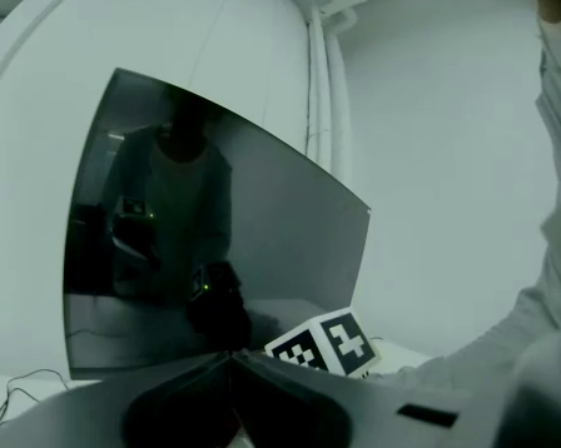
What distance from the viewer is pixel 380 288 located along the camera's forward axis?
82.6 cm

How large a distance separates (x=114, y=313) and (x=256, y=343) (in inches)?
8.85

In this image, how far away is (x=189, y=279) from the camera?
0.640ft

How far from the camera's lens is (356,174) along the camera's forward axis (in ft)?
3.312

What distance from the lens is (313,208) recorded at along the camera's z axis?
0.351 meters

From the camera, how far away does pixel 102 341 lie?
118mm

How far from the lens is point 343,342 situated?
143 mm

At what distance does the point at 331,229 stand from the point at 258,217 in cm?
19.0

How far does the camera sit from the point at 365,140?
1.015 metres

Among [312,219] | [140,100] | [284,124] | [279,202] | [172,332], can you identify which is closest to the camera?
[140,100]

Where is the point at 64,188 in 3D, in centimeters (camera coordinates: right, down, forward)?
(-39.5, -9.4, 21.7)

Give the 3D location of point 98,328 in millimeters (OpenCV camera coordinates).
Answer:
(-186, 104, 117)

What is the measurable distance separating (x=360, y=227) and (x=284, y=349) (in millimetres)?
410

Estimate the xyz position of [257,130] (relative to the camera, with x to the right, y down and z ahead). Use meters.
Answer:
(-0.028, -0.132, 0.260)

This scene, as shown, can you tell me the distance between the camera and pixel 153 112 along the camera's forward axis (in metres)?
0.164

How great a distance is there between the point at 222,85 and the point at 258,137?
428 millimetres

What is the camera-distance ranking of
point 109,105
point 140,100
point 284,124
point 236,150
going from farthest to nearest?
point 284,124 → point 236,150 → point 140,100 → point 109,105

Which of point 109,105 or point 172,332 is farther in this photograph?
point 172,332

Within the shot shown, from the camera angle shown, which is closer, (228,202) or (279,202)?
(228,202)

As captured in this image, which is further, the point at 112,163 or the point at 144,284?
the point at 144,284

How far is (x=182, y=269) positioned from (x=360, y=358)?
200 millimetres

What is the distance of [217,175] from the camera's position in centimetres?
21.9

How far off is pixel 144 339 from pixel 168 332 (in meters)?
0.030
